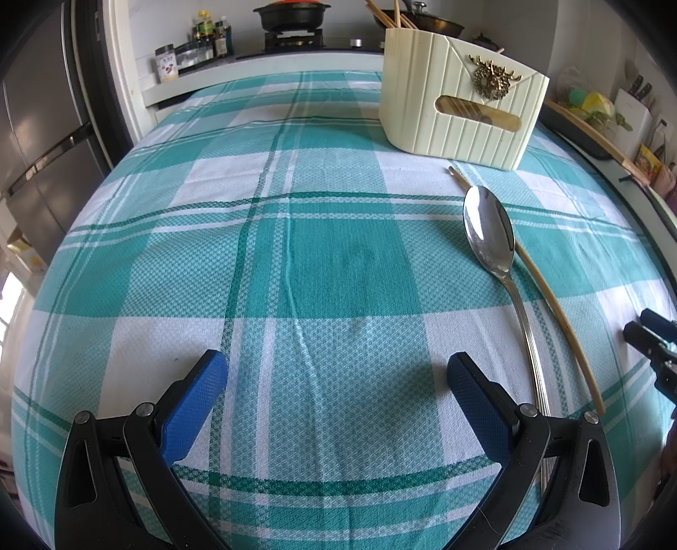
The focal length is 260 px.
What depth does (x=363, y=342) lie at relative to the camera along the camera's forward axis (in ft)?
0.389

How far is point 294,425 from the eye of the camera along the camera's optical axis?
3.76 inches

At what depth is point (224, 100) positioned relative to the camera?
0.367m

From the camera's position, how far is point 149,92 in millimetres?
416

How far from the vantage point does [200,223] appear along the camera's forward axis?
16.5 centimetres

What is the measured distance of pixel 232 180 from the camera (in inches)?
7.68

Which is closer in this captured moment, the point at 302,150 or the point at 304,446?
the point at 304,446

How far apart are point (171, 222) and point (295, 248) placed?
10.6 cm

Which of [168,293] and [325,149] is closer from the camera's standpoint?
[168,293]

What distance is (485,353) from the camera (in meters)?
0.114

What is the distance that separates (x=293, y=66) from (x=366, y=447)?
69.5 cm

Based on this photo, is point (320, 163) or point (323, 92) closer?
point (320, 163)

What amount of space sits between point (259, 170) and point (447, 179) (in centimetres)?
16.5

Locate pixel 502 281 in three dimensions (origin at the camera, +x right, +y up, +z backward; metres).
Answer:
(0.103, -0.001, -0.139)

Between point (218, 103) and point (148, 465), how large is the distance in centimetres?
51.7

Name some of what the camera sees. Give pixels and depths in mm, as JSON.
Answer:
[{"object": "checked tablecloth", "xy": [321, 262], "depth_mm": 146}, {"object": "spoon", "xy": [491, 237], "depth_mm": 146}]

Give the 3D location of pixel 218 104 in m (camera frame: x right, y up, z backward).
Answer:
(-0.212, 0.318, -0.359)

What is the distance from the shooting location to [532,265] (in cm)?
14.2
